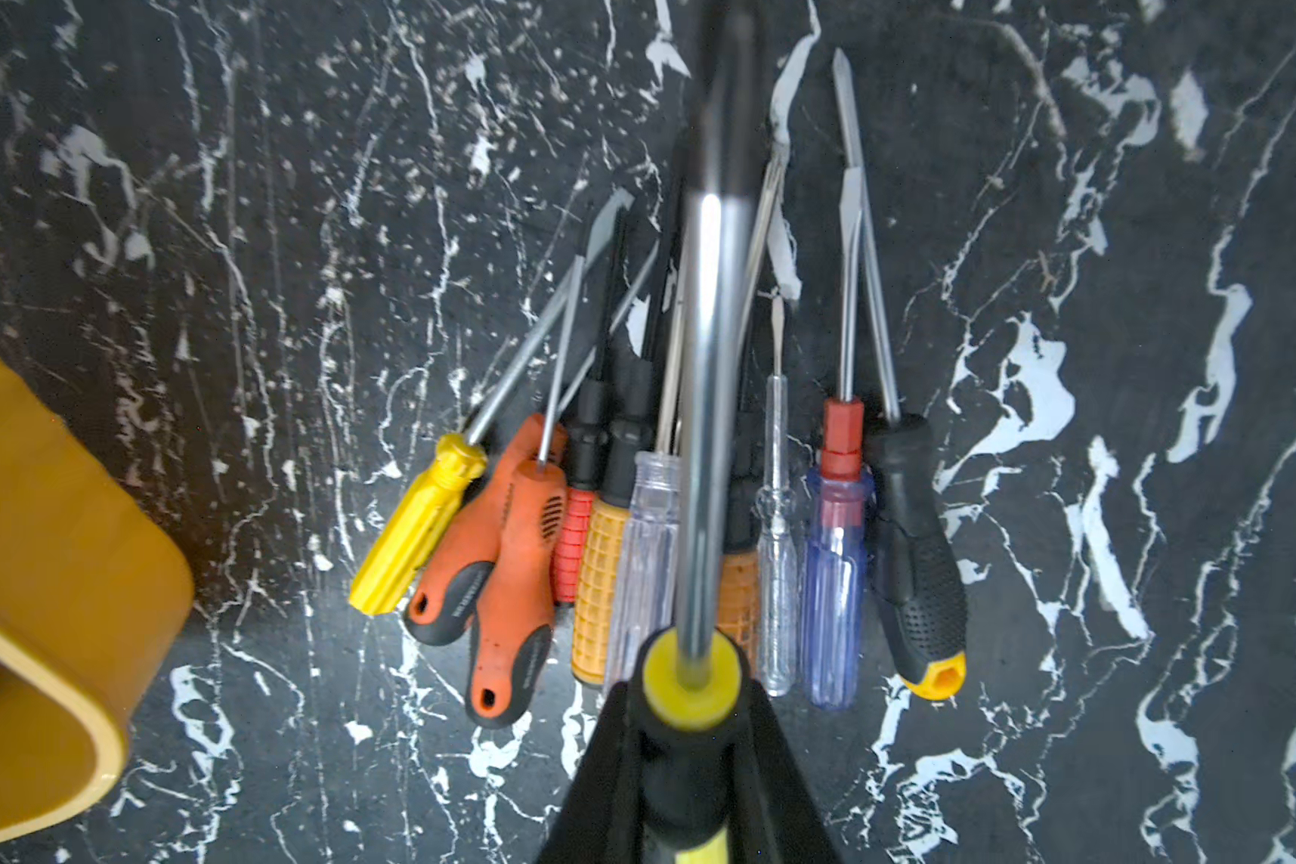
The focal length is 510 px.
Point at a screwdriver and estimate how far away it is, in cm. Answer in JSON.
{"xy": [921, 604], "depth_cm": 15.5}
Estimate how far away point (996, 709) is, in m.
0.192
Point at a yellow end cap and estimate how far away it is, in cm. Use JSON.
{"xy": [941, 682], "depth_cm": 16.2}
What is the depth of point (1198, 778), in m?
0.192
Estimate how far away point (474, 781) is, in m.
0.218
